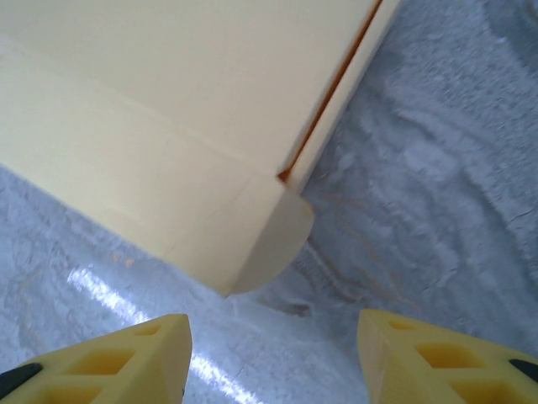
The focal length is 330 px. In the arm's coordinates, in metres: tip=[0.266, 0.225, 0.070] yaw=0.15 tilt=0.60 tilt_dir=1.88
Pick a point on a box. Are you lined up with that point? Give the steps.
Box: at (169, 110)
Going straight down, the gripper lands at: (286, 299)
Gap right in the image ≈ -0.033 m
Gap up in the image ≈ 0.068 m
Image right, in the arm's axes = (cos(yaw), sin(yaw)) = (cos(0.15), sin(0.15)) = (0.989, 0.149)
Image up, in the arm's axes = (-sin(yaw), cos(yaw)) = (-0.149, 0.989)
Move = gap right × image right + gap up × image up = -0.033 × (0.989, 0.149) + 0.068 × (-0.149, 0.989) = (-0.043, 0.062) m
Goal = tip + move = (0.266, 0.225) + (-0.043, 0.062) = (0.223, 0.287) m
Distance to move = √((-0.043)² + 0.062²) = 0.075 m
Lined up (within 0.02 m)? 0.075 ≥ 0.02, so no
